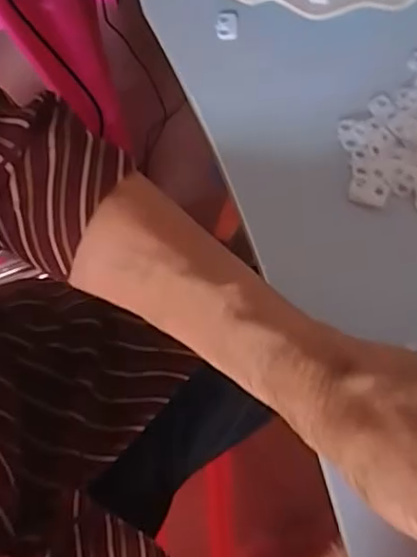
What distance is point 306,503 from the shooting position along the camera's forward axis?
0.801 m

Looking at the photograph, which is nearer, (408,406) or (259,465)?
(408,406)

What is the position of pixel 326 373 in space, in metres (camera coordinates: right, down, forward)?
(0.040, 0.031, 0.201)

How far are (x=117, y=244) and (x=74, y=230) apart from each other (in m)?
0.024

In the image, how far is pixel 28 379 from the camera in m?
0.389

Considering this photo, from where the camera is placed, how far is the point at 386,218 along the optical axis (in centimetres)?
27.3

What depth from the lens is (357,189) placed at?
276 millimetres

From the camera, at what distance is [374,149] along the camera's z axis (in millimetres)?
282

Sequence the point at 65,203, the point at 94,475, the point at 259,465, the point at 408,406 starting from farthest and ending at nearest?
the point at 259,465 → the point at 94,475 → the point at 65,203 → the point at 408,406

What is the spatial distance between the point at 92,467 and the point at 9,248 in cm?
16.5

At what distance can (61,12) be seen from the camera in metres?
0.849

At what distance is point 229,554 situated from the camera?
81.3 centimetres

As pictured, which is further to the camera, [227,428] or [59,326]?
[227,428]

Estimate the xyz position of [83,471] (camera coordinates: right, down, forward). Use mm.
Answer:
(-77, 116, 382)

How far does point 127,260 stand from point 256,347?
0.070 metres

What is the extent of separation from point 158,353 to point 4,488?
145 mm

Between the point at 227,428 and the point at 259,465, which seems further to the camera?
the point at 259,465

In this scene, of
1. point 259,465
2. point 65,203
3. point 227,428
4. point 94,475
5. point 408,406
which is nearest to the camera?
point 408,406

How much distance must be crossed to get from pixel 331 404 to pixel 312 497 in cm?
65.7

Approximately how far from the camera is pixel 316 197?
0.284 meters

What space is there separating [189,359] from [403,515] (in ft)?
0.879

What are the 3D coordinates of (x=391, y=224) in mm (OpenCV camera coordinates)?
(88, -26, 272)

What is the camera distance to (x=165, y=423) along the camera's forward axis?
0.415m
